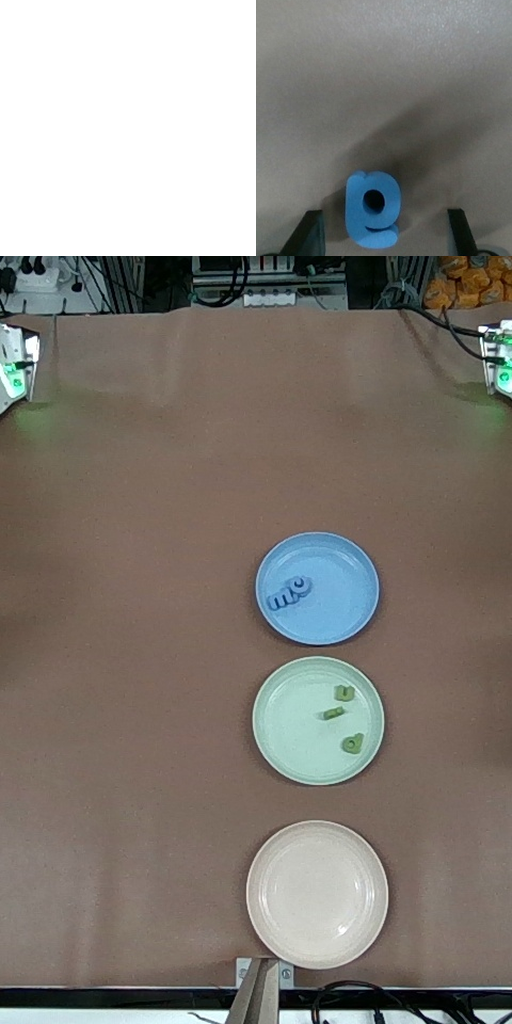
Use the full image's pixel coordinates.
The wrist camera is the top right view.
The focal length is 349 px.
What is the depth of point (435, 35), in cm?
14.4
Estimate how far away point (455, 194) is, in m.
0.15
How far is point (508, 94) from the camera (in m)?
0.15
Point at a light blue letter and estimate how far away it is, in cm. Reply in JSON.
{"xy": [373, 208], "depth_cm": 15.4}
